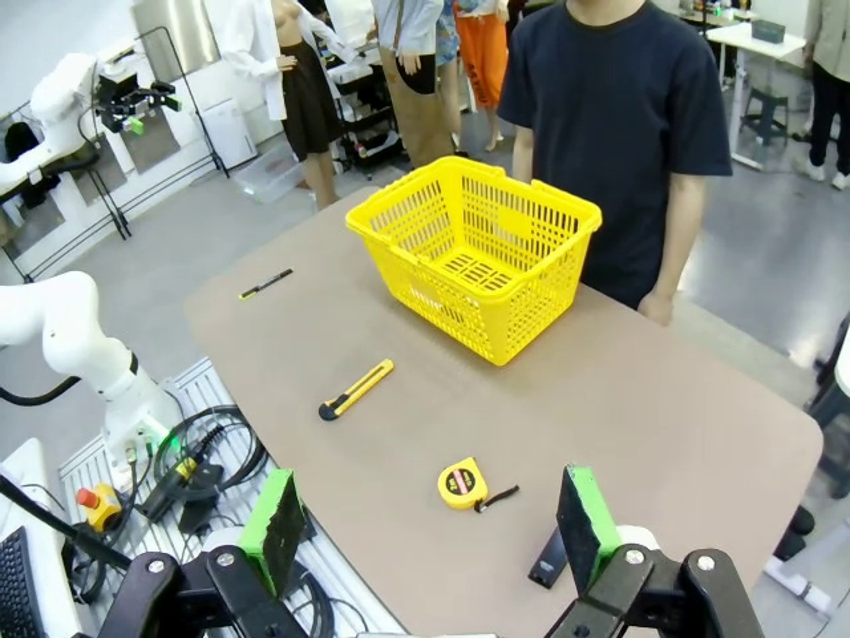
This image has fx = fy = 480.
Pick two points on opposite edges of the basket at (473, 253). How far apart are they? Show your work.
Physical size ≈ 37.3 cm
Opposite edges: (391, 183), (572, 303)
Apparent size = √((572 − 391)² + (303 − 183)²) = 217 px
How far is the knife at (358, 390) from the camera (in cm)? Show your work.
Physical size ≈ 14.5 cm
Opposite edges: (320, 418), (394, 365)
Apparent size = √((394 − 320)² + (418 − 365)²) = 91 px
Distance = focal length × physical size / apparent size = 480 × 14.5 / 91 = 76.5 cm
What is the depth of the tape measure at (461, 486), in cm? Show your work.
Physical size ≈ 6.3 cm
Opposite edges: (452, 465), (472, 509)
Apparent size = √((472 − 452)² + (509 − 465)²) = 48 px
Distance = focal length × physical size / apparent size = 480 × 6.3 / 48 = 63.0 cm
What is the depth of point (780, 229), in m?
2.198
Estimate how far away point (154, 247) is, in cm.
324.6
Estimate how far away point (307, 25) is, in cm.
209.3
